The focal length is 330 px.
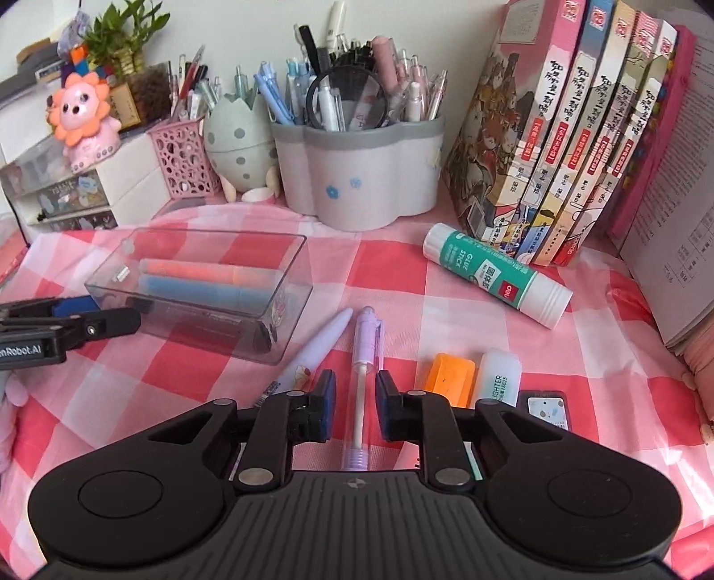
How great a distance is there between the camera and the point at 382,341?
0.20 meters

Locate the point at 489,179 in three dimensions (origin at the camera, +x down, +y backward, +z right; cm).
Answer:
(-9.5, -22.9, 10.2)

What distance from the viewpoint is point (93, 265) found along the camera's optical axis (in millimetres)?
259

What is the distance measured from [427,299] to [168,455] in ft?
0.64

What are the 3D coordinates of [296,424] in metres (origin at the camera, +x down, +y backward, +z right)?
(0.036, -0.093, -0.018)

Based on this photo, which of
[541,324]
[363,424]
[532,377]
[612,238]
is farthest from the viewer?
[612,238]

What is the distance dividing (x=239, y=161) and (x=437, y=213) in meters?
0.20

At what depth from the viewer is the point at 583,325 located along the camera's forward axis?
0.20m

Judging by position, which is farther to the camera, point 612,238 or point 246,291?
point 612,238

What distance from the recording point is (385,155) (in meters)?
0.23

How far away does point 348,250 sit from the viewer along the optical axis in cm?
26.6

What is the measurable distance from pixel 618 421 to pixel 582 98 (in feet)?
0.67

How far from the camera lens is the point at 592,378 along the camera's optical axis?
0.17 m

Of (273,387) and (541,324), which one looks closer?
(273,387)

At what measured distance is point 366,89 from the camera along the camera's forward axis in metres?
0.22

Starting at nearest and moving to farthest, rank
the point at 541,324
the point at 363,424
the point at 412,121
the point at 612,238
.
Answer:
the point at 363,424 → the point at 541,324 → the point at 412,121 → the point at 612,238

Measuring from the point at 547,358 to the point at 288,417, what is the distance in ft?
0.56

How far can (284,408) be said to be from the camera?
86 millimetres

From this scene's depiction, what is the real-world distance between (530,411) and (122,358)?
0.881 ft

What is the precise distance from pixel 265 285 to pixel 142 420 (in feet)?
0.40

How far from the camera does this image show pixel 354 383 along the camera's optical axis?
17.5 centimetres

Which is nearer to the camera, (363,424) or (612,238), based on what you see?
(363,424)

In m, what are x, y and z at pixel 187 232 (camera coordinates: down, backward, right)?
(-0.068, -0.290, -0.165)
